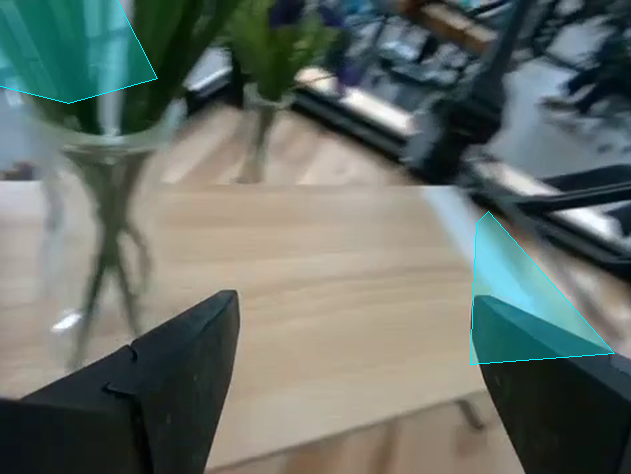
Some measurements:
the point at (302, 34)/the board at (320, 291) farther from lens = the point at (302, 34)
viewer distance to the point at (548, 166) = 3008 mm
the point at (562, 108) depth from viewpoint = 3878 mm
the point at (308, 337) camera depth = 268 mm
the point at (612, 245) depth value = 743 mm
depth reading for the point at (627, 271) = 703 mm
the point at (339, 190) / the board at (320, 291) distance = 116 mm
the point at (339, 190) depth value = 379 mm
